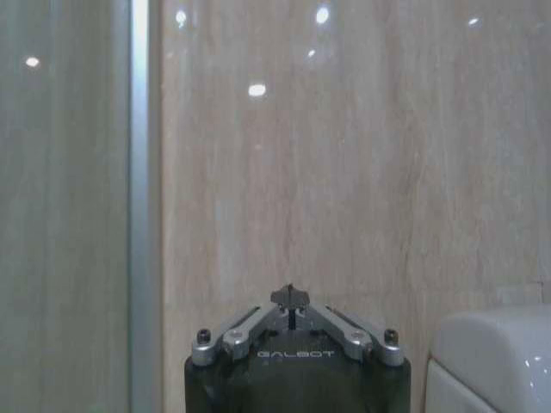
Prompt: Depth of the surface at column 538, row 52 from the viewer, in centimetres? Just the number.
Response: 43.2

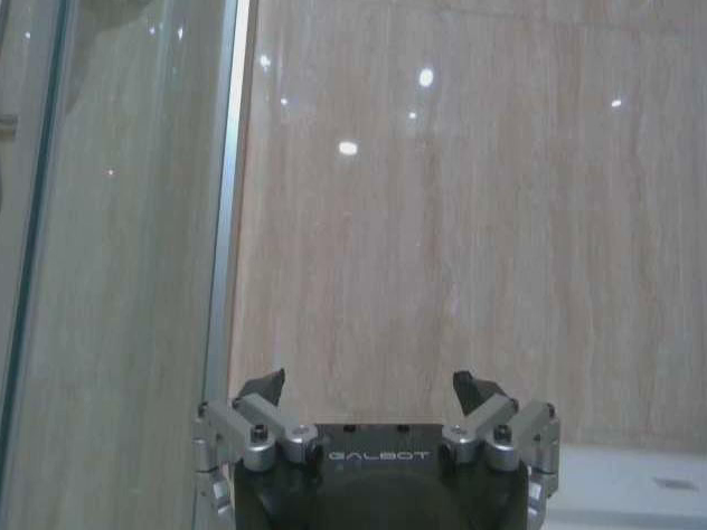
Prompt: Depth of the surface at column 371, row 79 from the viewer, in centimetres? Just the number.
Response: 61.9

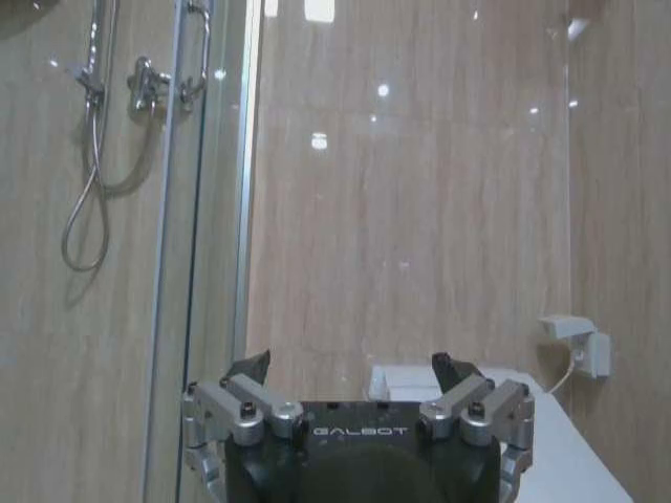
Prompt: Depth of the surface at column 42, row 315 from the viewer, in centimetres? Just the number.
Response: 85.0

